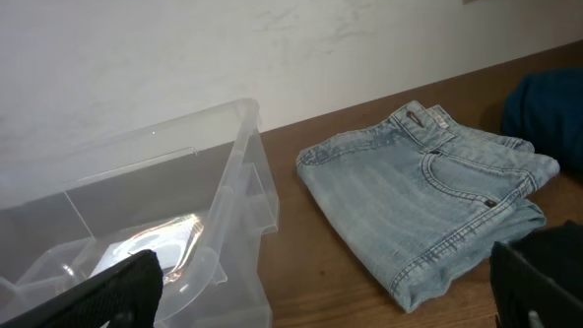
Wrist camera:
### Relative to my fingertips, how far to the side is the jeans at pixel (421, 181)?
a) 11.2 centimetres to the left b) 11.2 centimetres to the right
b

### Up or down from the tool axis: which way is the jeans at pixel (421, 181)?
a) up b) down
b

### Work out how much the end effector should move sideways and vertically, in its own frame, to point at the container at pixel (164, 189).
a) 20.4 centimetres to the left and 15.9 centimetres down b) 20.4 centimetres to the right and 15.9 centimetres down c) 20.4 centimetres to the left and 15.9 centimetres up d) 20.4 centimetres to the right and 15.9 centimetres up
a

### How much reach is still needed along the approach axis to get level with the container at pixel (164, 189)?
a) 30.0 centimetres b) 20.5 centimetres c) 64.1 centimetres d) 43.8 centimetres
a

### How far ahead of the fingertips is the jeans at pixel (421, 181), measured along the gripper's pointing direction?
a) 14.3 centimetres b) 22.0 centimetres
b

